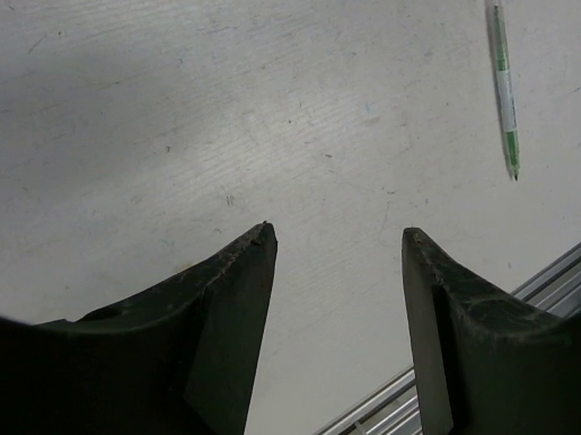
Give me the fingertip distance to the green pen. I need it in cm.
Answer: 23.2 cm.
